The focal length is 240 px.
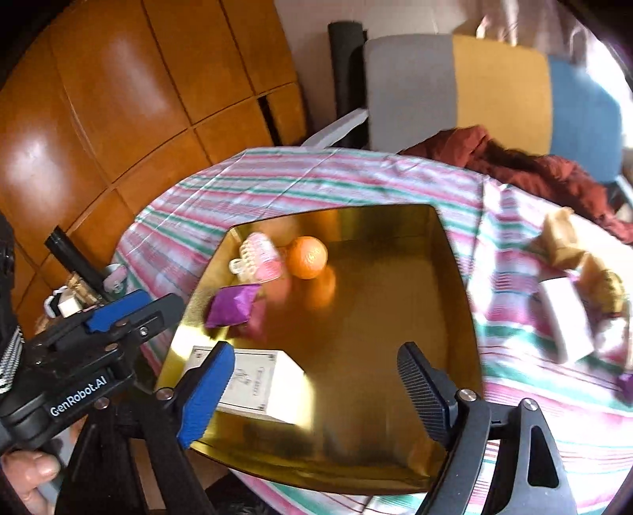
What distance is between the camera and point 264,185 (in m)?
0.503

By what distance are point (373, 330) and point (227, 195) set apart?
46.7 cm

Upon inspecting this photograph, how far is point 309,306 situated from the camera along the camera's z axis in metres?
0.270

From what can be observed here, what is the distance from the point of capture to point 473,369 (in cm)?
14.6

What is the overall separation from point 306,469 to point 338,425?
0.050 metres

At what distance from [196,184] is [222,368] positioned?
0.733 meters

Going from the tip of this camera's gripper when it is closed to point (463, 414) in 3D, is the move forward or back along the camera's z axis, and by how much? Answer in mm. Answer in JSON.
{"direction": "back", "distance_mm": 68}

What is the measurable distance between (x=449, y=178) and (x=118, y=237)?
37.64 inches

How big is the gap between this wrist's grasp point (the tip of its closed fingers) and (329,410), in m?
0.104

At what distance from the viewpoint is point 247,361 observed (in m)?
0.179

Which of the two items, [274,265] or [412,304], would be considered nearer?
[412,304]

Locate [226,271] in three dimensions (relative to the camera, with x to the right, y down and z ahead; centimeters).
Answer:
(-11.8, -0.7, 31.1)

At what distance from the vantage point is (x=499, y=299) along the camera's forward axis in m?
0.215

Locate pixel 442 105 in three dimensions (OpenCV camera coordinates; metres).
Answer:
(0.471, -0.636, 0.639)

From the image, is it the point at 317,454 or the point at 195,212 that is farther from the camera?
the point at 195,212

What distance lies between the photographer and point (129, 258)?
18.90 inches

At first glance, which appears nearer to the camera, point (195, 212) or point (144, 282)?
point (144, 282)

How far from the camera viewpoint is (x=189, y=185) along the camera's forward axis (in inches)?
26.56

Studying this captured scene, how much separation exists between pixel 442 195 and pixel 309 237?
9.27 inches

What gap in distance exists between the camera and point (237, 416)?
0.674 feet

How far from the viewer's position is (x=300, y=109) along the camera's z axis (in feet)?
3.800

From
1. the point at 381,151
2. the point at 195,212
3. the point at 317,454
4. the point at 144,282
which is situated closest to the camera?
the point at 317,454

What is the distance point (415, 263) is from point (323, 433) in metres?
0.207

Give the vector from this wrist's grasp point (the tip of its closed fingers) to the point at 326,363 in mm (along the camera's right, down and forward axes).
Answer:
(10, 45, 95)

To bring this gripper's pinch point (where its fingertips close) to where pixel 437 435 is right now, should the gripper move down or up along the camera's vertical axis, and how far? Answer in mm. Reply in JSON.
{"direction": "down", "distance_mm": 19}

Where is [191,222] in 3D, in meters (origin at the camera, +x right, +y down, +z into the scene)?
(-0.281, -0.124, 0.494)

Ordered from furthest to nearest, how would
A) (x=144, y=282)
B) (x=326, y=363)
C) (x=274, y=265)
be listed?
(x=144, y=282) → (x=274, y=265) → (x=326, y=363)
